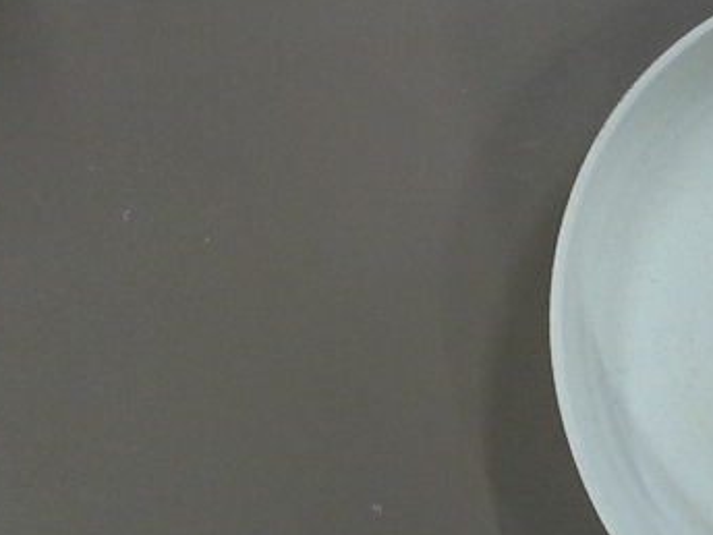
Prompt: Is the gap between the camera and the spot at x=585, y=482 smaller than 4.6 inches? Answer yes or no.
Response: No.

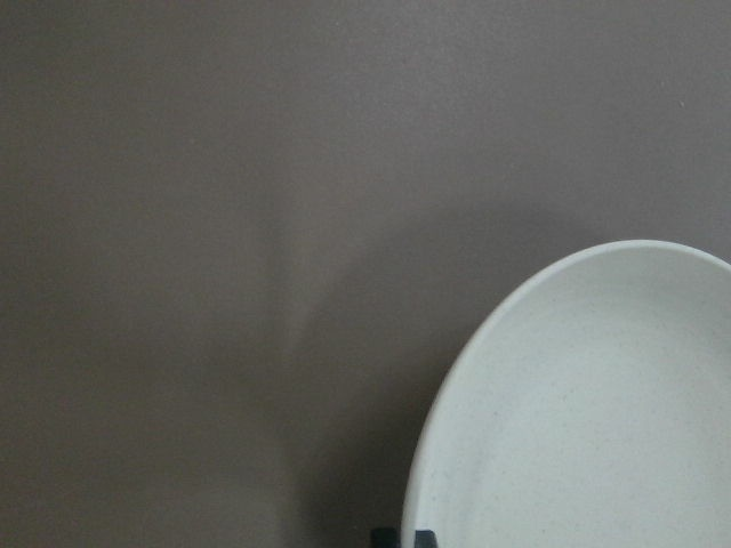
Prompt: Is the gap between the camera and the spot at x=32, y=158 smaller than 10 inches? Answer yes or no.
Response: Yes.

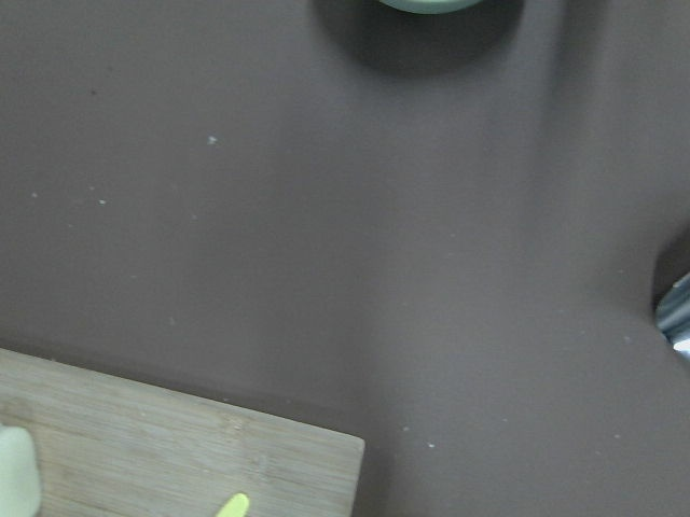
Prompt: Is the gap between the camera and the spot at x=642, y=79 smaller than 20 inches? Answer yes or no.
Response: Yes.

